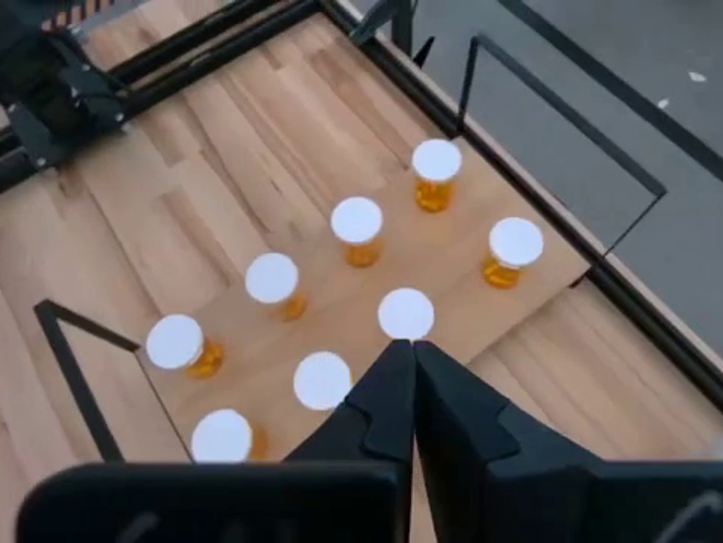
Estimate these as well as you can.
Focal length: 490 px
The surface at [687, 82] lies at roughly 1617 mm from the camera.
Measured from the camera, the surface at [692, 85] sits behind the surface at [356, 266] by 1126 mm.
In this photo, of the surface at [166, 306] and the surface at [363, 362], the more distant one is the surface at [166, 306].
The camera is separated from the surface at [707, 187] by 1469 mm.
Relative to the camera, the surface at [595, 379] sits at a depth of 471 mm.
The segment joining the surface at [692, 85] and the surface at [595, 379] has a length of 1616 mm.
The direct distance between the surface at [356, 266] and the surface at [166, 306] works out to 218 mm.
The straight-line distance between the surface at [687, 82] and the surface at [707, 187] is 410 mm.
